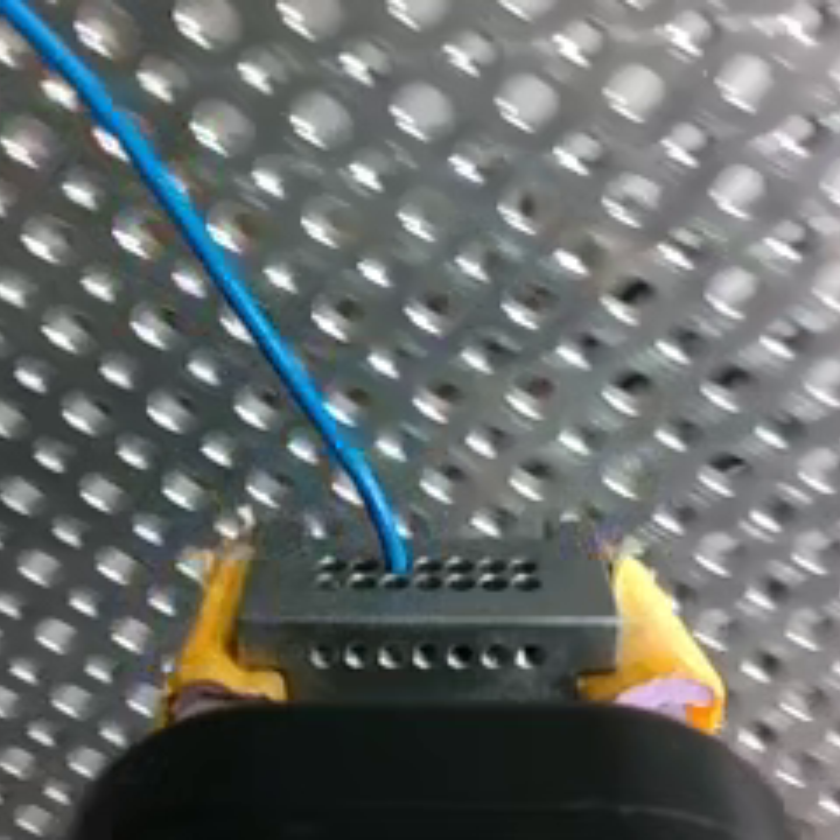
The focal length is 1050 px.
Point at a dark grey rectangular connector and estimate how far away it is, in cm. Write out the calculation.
Pixel: (481, 628)
Opposite edges: (239, 612), (614, 612)
Apparent span = 614 - 239 = 375 px
Actual span ~ 4.4 cm
Depth = focal length * actual span / apparent span = 1050 * 4.4 / 375 = 12.3 cm
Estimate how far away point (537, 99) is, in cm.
20.0
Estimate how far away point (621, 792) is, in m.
0.081
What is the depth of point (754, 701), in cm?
25.0
